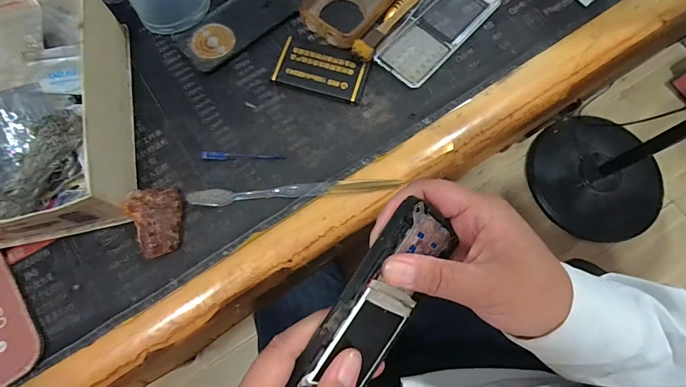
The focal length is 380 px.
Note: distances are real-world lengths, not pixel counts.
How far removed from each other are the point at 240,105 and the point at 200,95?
3.5 centimetres

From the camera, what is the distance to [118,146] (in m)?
0.293

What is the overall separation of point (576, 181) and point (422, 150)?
944 mm

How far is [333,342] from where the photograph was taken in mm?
209

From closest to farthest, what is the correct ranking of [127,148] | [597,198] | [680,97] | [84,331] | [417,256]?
[417,256], [84,331], [127,148], [597,198], [680,97]

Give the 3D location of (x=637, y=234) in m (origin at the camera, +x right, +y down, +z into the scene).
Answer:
(0.820, 0.115, 1.061)

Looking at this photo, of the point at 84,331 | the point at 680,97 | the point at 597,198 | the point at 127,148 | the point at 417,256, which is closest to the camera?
the point at 417,256

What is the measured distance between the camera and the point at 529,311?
8.04 inches

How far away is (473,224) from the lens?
0.721 ft

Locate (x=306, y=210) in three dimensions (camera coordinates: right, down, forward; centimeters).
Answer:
(-2.9, 1.3, 30.2)

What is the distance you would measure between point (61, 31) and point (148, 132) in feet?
0.362

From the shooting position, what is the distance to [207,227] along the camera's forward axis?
294mm

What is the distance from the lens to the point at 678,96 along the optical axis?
46.96 inches

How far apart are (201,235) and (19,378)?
15.1 cm

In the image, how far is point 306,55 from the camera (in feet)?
1.088

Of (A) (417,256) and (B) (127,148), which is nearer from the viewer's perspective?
(A) (417,256)

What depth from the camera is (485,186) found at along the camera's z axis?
3.654ft

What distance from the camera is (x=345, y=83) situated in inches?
12.83

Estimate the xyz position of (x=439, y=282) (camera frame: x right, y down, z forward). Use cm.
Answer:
(5.2, 4.8, 20.7)

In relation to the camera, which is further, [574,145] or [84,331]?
[574,145]

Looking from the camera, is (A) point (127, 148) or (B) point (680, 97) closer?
(A) point (127, 148)

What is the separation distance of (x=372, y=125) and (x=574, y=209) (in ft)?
3.134

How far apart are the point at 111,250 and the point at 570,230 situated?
1104mm
